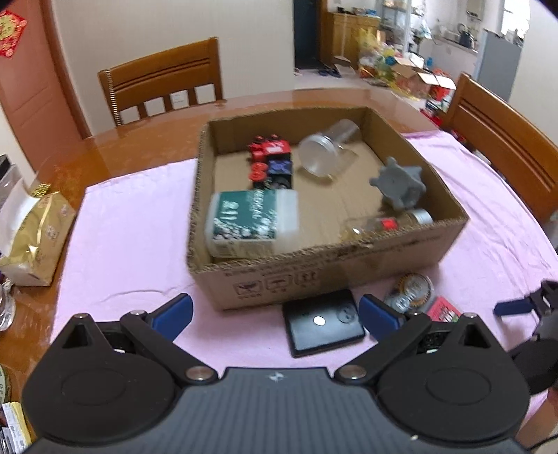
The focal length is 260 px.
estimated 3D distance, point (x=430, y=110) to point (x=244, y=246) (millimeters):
1865
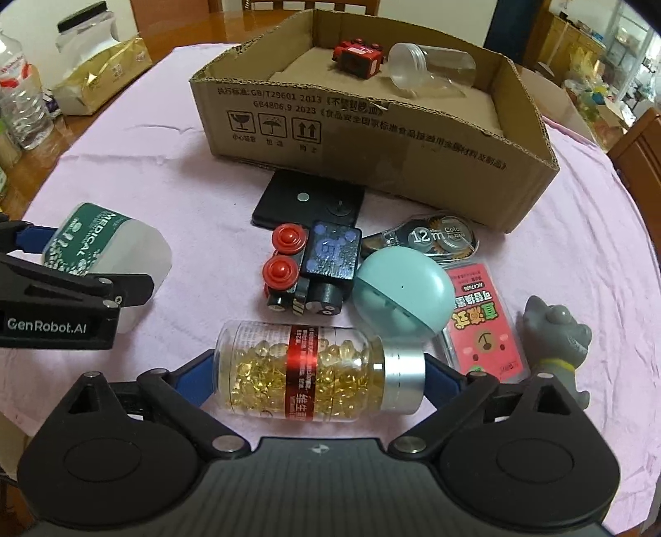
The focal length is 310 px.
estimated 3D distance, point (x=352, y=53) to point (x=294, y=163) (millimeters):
166
